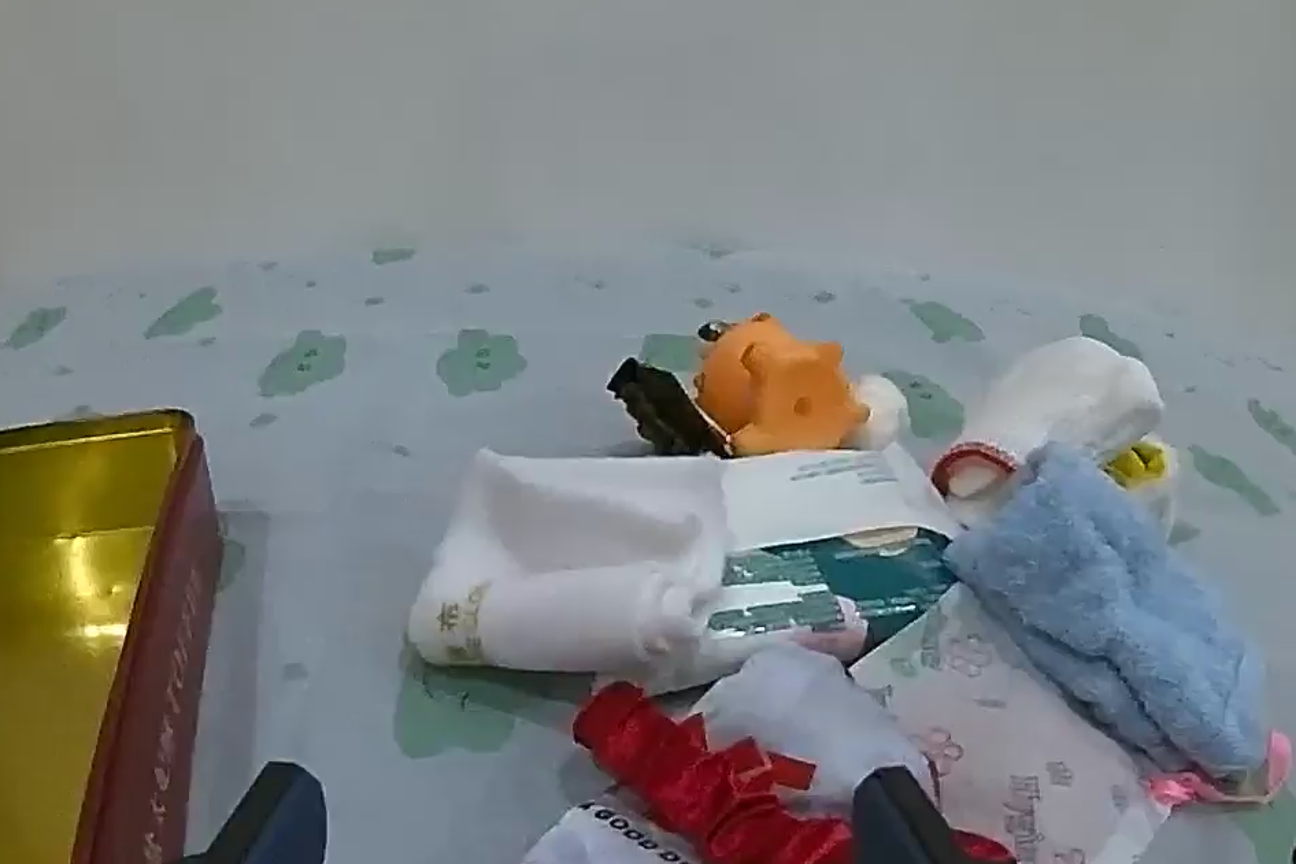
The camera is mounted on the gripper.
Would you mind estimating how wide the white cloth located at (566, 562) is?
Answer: 8.0 centimetres.
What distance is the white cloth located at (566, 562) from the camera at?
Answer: 22.5 centimetres.
